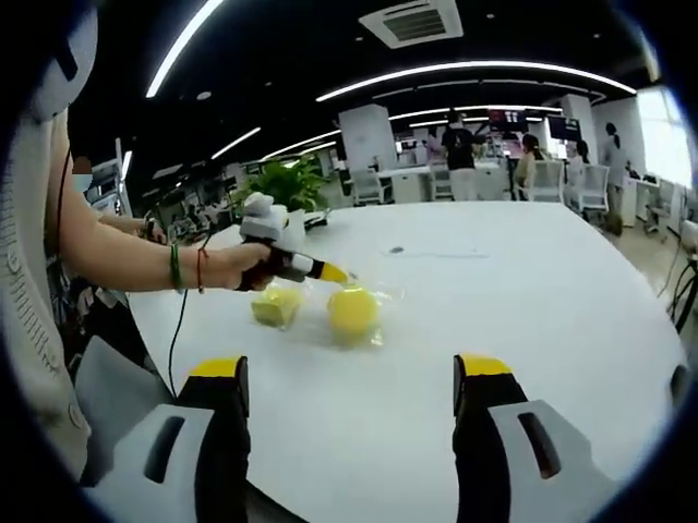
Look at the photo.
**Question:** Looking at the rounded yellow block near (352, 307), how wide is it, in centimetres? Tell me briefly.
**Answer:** 7.4 cm or so.

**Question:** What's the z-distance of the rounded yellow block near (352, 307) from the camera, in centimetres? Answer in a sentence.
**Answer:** The camera is 34.2 cm from the rounded yellow block near (352, 307).

